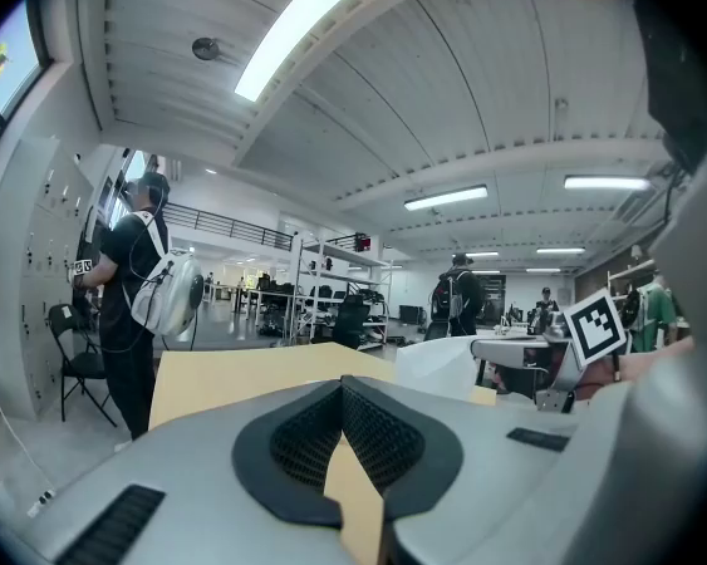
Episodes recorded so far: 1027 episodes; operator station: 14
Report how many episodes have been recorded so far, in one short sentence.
So far, 1027 episodes have been recorded.
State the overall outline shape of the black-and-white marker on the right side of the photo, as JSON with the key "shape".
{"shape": "square"}
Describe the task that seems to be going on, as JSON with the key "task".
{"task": "using a hand-held gripper over a table in a large shared workspace, possibly to collect manipulation data"}
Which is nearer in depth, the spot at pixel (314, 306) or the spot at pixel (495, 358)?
spot at pixel (495, 358)
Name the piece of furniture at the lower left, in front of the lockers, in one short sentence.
It is a black folding chair.
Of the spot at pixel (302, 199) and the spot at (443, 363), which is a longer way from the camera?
spot at pixel (302, 199)
